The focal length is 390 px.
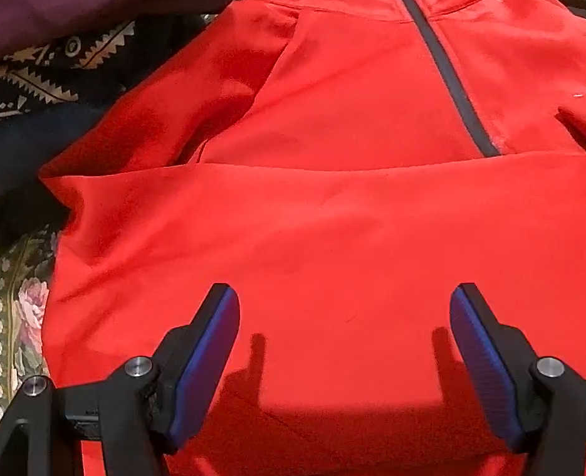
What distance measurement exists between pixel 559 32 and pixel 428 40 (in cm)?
10.2

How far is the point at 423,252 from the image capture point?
0.164 m

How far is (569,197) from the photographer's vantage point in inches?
6.12

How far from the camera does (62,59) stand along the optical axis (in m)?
0.169

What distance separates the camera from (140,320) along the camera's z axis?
0.183 m

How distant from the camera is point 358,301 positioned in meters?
0.160

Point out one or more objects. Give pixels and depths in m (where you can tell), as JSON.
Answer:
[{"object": "chest", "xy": [319, 195], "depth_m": 0.198}, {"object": "black-and-tan patterned cloth", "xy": [12, 89]}, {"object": "red pullover", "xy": [344, 239], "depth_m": 0.179}]

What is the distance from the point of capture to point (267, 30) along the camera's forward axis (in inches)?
8.96

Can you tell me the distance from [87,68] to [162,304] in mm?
135

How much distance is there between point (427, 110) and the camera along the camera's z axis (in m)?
0.214

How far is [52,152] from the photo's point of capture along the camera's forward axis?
20.5cm

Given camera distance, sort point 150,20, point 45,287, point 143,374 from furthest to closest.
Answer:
point 45,287 > point 150,20 > point 143,374

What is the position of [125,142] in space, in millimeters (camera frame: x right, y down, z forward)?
(-101, -53, 209)

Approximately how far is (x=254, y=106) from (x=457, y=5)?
0.564 ft

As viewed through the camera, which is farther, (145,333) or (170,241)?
(170,241)

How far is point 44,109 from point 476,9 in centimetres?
31.1

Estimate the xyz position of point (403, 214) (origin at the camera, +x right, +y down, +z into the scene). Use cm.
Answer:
(5.2, -1.1, 17.7)

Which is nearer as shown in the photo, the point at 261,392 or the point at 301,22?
the point at 261,392
